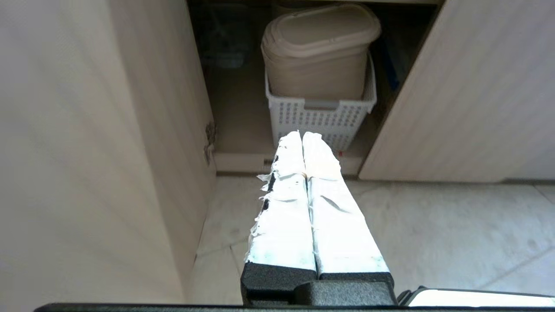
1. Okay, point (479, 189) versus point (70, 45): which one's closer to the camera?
point (70, 45)
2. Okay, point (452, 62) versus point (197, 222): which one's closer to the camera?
point (452, 62)
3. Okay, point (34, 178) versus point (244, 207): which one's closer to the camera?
point (34, 178)
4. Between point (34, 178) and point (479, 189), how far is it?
around 101.9 cm
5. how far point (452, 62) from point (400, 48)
around 29.3 cm
